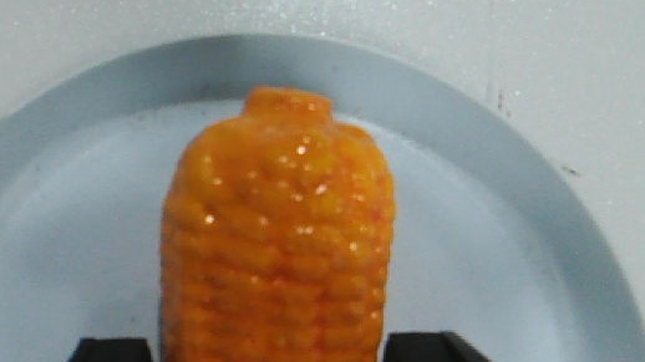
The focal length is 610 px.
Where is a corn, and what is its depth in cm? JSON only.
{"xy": [279, 212], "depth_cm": 10.3}
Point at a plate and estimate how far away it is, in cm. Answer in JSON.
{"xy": [28, 255], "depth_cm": 14.9}
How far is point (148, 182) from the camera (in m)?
0.153
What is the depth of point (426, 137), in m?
0.157
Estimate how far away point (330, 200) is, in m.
0.104
